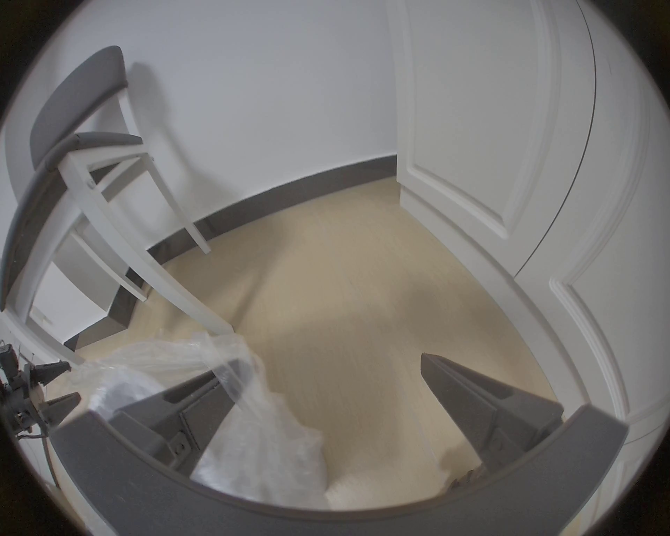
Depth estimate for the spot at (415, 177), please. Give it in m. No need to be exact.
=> That's 0.40 meters.
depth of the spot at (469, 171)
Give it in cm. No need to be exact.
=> Looks like 25 centimeters.
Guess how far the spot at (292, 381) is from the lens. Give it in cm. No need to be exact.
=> 28 centimeters from the camera.
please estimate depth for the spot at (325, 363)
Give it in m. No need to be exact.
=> 0.29 meters.
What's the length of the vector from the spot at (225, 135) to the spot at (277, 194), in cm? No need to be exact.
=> About 27 centimeters.
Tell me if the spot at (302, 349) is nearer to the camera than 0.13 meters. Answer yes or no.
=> No.
